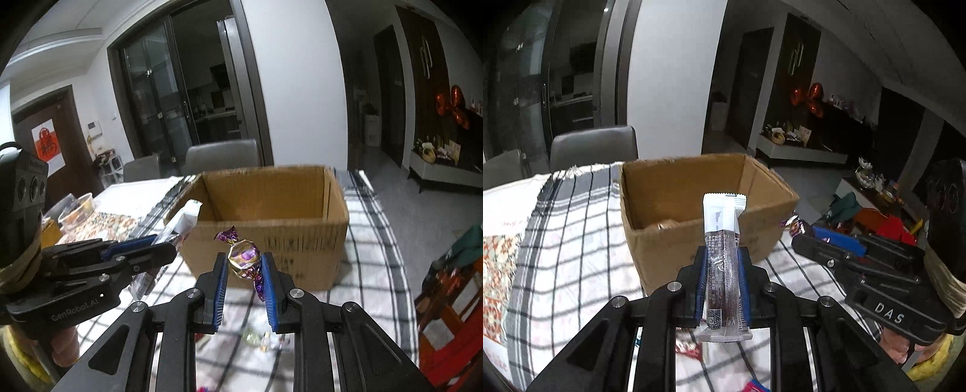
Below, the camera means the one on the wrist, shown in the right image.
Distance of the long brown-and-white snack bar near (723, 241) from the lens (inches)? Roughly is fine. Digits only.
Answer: 5
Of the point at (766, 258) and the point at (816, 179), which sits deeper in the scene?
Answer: point at (816, 179)
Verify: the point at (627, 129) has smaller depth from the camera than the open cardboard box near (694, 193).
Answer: No.
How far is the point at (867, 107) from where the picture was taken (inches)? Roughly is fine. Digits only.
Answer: 106
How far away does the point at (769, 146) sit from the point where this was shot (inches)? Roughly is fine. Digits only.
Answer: 90
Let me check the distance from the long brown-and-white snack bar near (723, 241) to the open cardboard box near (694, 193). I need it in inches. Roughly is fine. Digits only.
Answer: 9
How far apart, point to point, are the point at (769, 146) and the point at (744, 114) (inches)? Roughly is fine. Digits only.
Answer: 39
